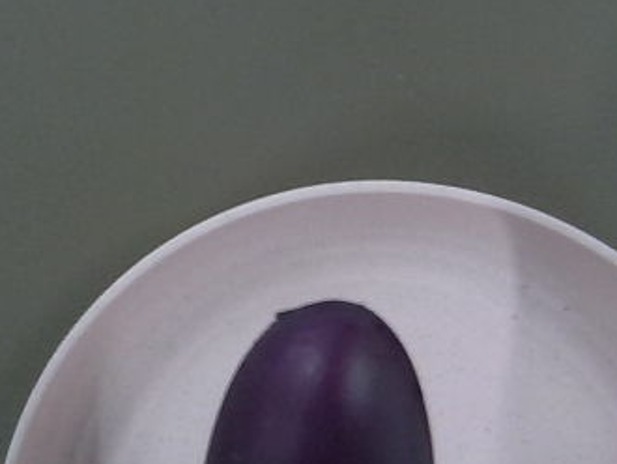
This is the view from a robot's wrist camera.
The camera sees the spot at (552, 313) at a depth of 23.9 centimetres.
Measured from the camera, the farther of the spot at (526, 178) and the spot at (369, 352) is the spot at (526, 178).
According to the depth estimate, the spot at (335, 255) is 24.1 centimetres from the camera.
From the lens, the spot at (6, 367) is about 25.5 centimetres away.
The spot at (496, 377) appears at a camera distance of 24.7 centimetres.
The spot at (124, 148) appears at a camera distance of 25.1 centimetres.
